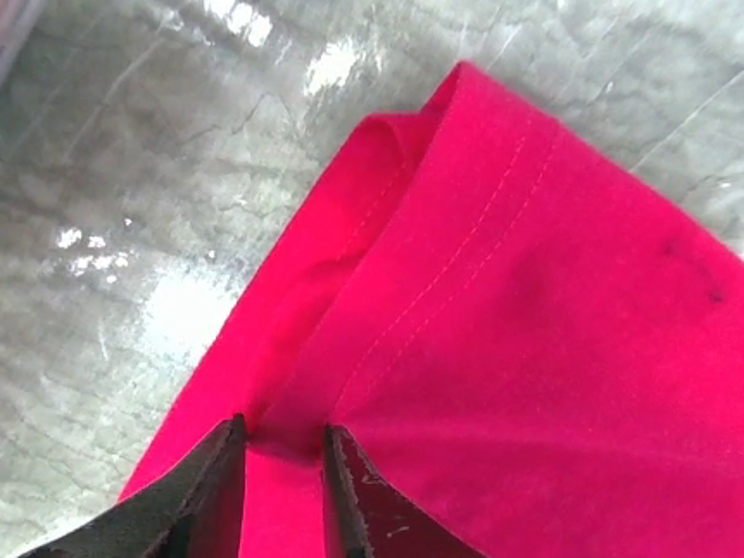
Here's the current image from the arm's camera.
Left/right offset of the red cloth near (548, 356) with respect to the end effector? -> right: 5.8cm
